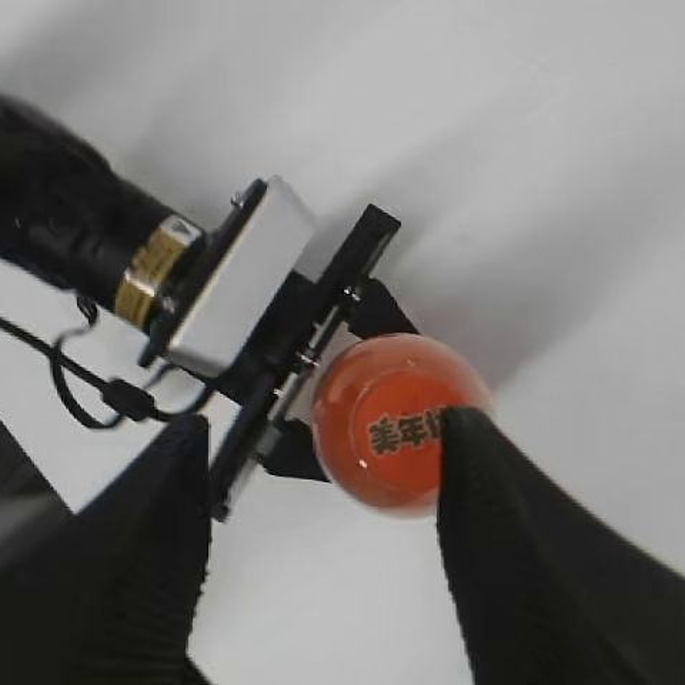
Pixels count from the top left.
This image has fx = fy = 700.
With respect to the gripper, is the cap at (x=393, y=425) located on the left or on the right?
Right, that's it.
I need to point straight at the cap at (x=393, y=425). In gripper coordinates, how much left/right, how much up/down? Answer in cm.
Move 1.6 cm right and 2.2 cm down.
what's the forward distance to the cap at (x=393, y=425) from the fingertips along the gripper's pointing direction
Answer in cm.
Around 4.4 cm to go.
